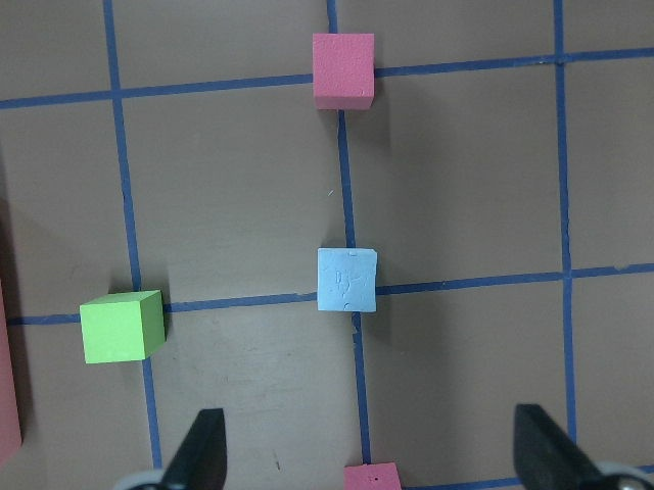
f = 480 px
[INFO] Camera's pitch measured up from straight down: 8°
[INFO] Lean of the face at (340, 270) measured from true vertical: 78°
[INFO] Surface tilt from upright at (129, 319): 82°
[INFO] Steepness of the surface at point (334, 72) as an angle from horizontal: 12°
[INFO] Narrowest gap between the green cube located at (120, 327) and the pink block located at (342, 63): 0.257 metres
